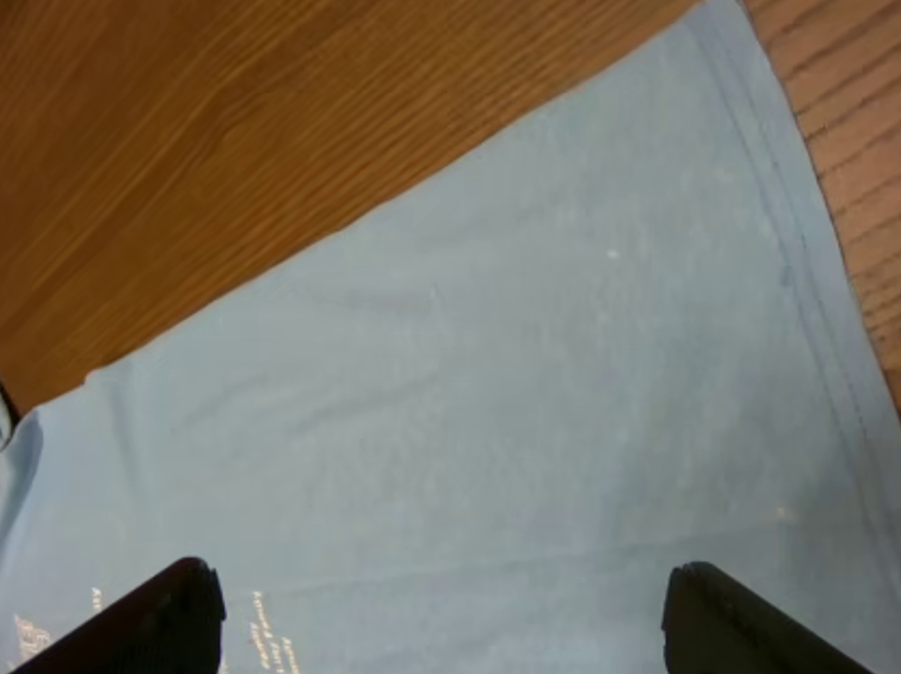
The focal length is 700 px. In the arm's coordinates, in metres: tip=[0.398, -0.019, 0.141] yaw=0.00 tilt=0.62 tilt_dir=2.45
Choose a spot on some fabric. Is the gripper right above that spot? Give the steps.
Fabric: pixel (536, 398)
Going straight down, the gripper lands at: (668, 431)
Gap right in the image ~ -0.046 m
Gap up in the image ~ 0.008 m
Image right, in the arm's axes = (cos(yaw), sin(yaw)) = (cos(0.00), sin(0.00)) = (1.000, 0.000)
Image up, in the arm's axes = (-sin(yaw), cos(yaw)) = (0.000, 1.000)
Move = gap right * image right + gap up * image up = -0.046 * (1.000, 0.000) + 0.008 * (0.000, 1.000) = (-0.046, 0.008) m
New position = tip + move = (0.398, -0.019) + (-0.046, 0.008) = (0.352, -0.011) m
Length of the move = sqrt((-0.046)**2 + 0.008**2) = 0.047 m
Lined up (within 0.02 m)? 0.047 >= 0.02, so no
